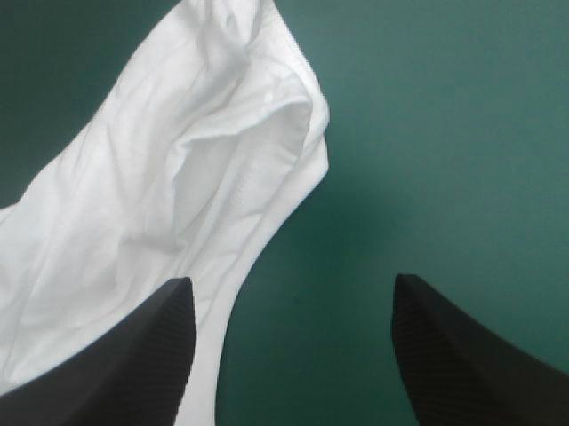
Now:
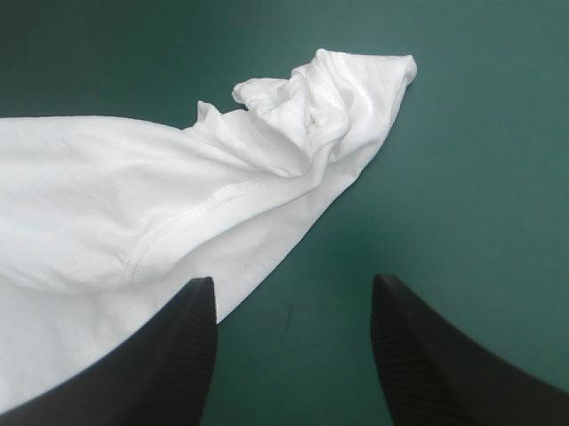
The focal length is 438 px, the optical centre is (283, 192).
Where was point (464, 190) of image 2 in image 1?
[471, 148]
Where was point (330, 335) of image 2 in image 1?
[284, 346]
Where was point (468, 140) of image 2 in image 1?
[481, 75]
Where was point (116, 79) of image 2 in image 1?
out of view
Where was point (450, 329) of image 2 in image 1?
on the gripper
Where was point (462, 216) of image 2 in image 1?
[466, 185]
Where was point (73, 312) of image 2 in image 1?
out of view
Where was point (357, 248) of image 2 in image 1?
[321, 231]
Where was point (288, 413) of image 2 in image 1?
out of view
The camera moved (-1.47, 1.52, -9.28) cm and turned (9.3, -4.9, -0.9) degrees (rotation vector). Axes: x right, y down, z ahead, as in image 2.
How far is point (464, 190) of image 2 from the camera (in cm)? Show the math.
Match in image 1: (471, 148)
Lens distortion: small
With the camera's turn undone = (471, 148) rotated by (-9.3, 4.9, 0.9) degrees = (517, 222)
Shift in x = 517 - 464 = 53 px
Pixels from centre = 517 - 283 = 234 px
Depth = (focal length * move right - pixels from centre * move ahead) / shift = (438 * (-1.47) - 234 * (-9.28)) / 53 = (-643.86 - (-2171.52)) / 53 = 1527.66 / 53 = 28.8 cm
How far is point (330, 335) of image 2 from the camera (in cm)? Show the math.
Match in image 1: (284, 346)
Lens distortion: small
With the camera's turn undone = (284, 346) rotated by (-9.3, 4.9, 0.9) degrees = (320, 433)
Shift in y = 433 - 335 = 98 px
Pixels from centre = 433 - 192 = 241 px
Depth = (focal length * move down - pixels from centre * move ahead) / shift = (438 * 1.52 - 241 * (-9.28)) / 98 = (665.76 - (-2236.48)) / 98 = 2902.24 / 98 = 29.6 cm
